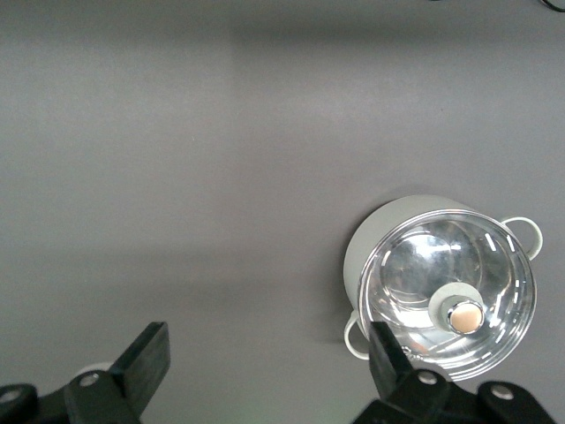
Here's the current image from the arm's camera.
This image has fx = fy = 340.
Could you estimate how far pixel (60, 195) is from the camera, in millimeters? around 577 mm
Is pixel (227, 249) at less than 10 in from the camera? nope
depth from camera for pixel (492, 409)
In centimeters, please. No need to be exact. around 9 cm
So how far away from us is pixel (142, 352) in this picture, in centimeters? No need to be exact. around 13 cm
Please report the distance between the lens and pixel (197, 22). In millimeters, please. around 525 mm
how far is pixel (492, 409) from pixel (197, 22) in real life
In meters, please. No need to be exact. around 0.59 m
